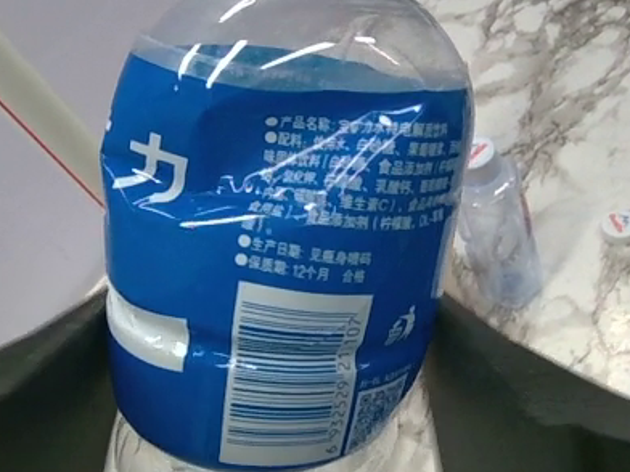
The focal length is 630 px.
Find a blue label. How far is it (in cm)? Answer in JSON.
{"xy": [277, 227], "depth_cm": 9.9}
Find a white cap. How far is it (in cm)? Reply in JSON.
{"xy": [621, 227], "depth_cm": 56.0}
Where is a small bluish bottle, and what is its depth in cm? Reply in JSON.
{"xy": [495, 228], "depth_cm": 48.1}
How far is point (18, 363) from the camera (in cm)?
9.5
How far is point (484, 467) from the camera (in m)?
0.090
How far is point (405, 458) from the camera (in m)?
0.515
